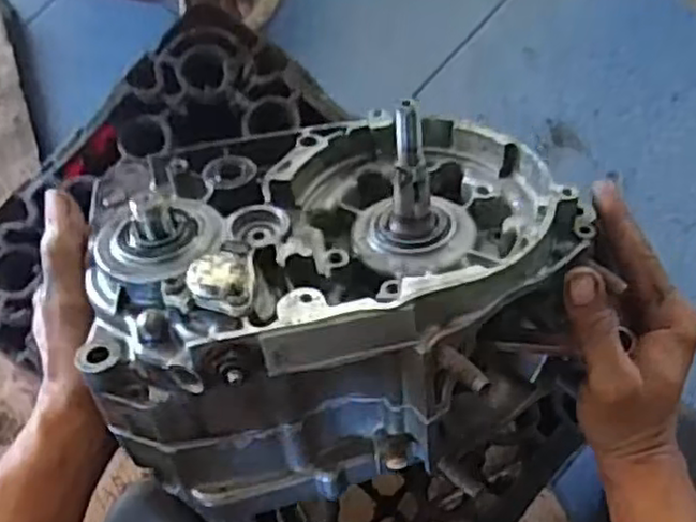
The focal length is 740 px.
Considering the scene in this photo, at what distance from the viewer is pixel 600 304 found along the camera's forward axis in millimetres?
361

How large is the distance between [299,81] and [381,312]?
0.31m

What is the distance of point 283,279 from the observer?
0.36 metres

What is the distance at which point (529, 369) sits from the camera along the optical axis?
424mm

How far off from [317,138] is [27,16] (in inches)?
26.35

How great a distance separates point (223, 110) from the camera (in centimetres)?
59.8

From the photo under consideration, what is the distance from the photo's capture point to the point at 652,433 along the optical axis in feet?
1.21

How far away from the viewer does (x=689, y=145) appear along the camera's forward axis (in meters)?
0.83

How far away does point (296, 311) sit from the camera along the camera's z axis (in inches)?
13.11

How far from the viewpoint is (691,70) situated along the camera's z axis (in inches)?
33.89

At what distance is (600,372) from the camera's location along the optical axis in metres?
0.36

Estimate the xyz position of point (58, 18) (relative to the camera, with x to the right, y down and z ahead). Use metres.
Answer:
(-0.320, -0.259, 0.955)

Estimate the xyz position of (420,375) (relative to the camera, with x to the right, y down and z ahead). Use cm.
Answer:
(3.6, 5.6, 34.6)

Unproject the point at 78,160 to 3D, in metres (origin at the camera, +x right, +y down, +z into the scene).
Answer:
(-0.199, -0.068, 0.611)

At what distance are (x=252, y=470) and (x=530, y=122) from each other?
60.8 centimetres

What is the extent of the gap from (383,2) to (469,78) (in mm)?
137

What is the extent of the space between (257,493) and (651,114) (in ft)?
2.18
